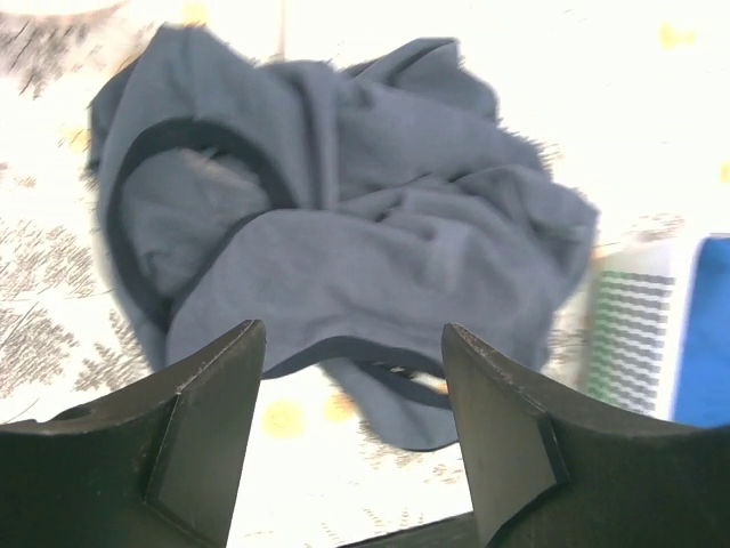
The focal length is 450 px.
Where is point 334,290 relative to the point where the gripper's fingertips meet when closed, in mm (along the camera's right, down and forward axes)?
(-12, -10, 123)

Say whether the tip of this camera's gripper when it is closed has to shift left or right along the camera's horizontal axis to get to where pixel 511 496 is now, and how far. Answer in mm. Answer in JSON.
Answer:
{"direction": "right", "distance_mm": 31}

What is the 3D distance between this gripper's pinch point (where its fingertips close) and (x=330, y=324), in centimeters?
13.0

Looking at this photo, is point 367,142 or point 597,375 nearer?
point 367,142

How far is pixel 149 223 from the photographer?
0.253 metres

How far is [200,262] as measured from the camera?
263 millimetres

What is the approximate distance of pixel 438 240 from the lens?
0.899ft

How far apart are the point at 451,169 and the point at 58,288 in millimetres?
258

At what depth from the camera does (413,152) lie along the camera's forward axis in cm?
28.9

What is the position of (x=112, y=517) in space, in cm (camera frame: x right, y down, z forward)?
(-3.5, 3.4, 6.3)

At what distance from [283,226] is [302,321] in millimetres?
57

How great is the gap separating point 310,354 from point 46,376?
0.158m

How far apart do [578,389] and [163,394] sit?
1.513 feet

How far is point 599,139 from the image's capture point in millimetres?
429

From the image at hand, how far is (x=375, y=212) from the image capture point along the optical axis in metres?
0.279

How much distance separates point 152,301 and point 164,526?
0.209 meters

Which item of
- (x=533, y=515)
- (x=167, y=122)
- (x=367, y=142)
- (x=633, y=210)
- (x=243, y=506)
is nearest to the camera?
(x=533, y=515)

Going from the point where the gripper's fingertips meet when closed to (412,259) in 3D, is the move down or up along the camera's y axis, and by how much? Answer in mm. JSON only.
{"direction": "up", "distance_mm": 29}

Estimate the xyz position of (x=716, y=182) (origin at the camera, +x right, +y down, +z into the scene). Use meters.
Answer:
(0.420, -0.112, 0.515)

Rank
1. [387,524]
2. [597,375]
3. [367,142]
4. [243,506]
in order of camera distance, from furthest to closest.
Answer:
[597,375], [387,524], [243,506], [367,142]

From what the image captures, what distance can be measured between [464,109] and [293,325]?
0.662ft

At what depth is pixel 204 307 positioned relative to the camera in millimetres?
244

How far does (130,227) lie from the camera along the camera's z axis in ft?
0.827

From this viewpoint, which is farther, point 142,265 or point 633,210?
point 633,210

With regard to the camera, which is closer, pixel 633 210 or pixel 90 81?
pixel 90 81

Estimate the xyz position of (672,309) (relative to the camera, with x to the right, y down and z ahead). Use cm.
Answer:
(24.6, 2.5, 34.3)

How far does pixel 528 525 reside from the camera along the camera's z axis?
7.7 cm
